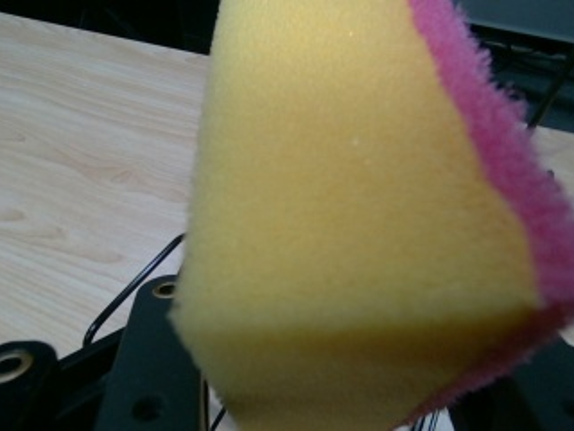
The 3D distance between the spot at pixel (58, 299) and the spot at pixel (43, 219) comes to 3 in.
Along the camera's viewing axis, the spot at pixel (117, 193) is 11 in out.
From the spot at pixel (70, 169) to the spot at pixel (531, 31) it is 58 in.
